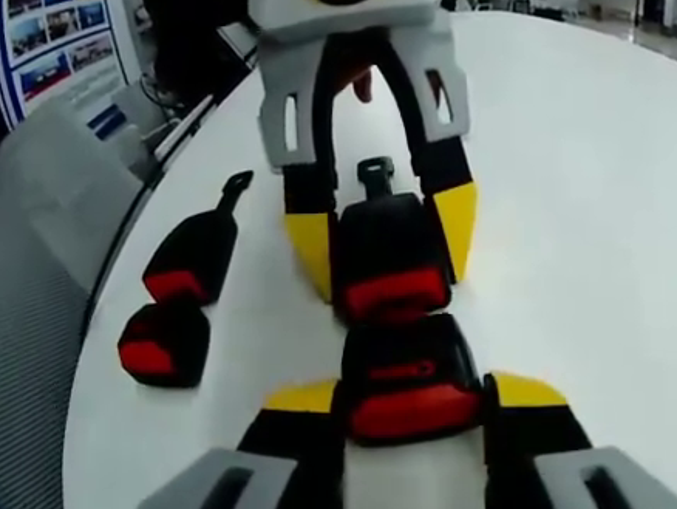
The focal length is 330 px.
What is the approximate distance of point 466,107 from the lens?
0.424 ft

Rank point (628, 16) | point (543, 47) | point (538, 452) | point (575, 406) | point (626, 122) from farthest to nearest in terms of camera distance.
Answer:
point (628, 16), point (543, 47), point (626, 122), point (575, 406), point (538, 452)

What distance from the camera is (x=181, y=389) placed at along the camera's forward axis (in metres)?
0.152

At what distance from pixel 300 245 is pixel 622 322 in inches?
6.38

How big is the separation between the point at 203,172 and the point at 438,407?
0.343 metres

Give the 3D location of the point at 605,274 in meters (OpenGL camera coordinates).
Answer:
(0.139, -0.013, -0.130)

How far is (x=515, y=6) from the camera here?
340.3 cm

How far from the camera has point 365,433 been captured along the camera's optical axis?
99 mm

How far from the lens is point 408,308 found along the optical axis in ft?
0.427

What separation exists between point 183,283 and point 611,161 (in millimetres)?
327

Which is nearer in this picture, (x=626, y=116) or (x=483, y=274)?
(x=483, y=274)

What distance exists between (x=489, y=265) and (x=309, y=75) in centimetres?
13.0

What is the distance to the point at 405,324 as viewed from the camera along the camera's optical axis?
12.6cm

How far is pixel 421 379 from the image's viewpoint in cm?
9.9

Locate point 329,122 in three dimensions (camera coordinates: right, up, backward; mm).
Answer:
(-6, 61, -145)

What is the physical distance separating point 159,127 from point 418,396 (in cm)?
193.8

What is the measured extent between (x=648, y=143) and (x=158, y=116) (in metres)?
2.053

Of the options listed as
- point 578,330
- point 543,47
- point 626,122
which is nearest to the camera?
point 578,330

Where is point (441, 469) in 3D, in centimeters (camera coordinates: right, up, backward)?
(3.4, -8.2, -9.9)

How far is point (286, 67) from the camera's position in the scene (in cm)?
12.8

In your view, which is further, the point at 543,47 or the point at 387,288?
the point at 543,47

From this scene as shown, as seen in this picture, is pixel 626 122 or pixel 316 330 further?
pixel 626 122

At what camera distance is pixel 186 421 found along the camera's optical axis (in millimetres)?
138
